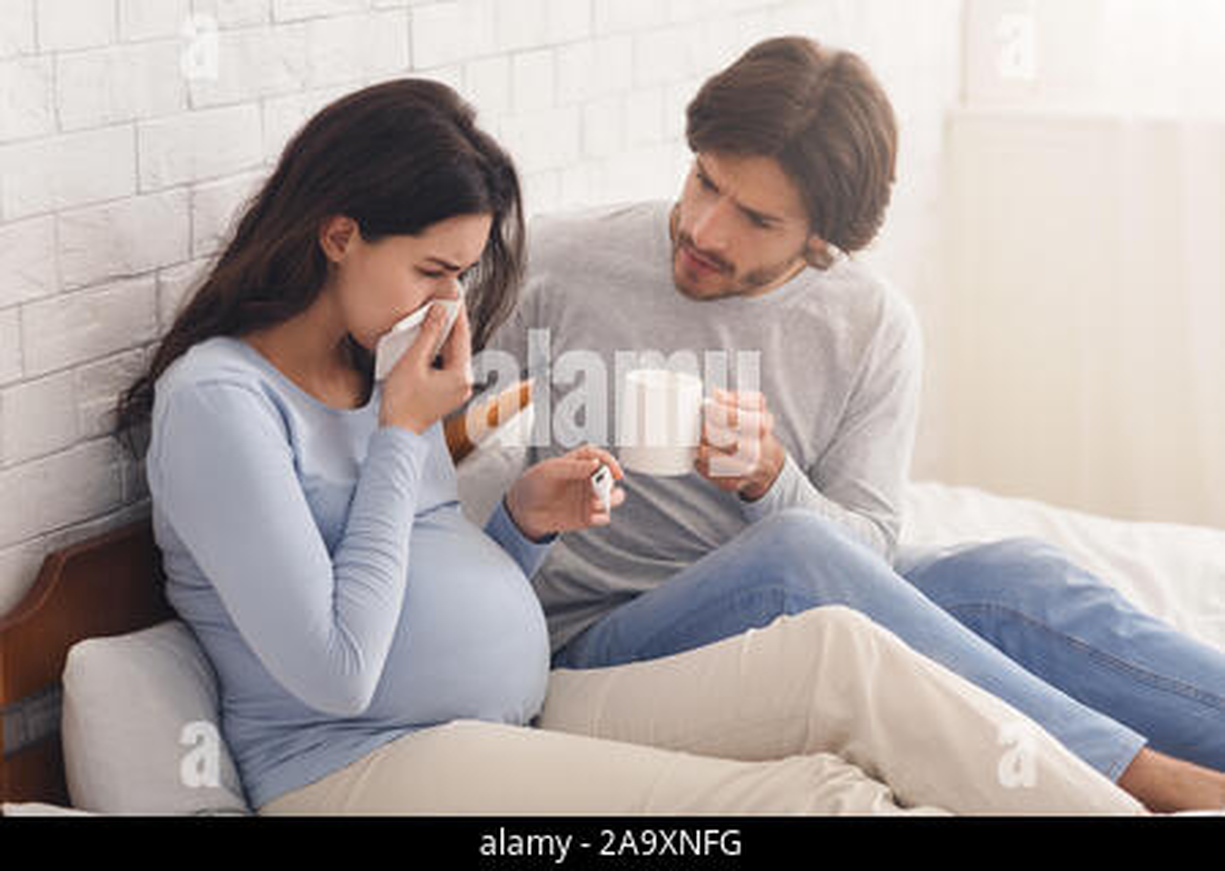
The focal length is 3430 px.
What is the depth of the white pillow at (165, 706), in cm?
314.5
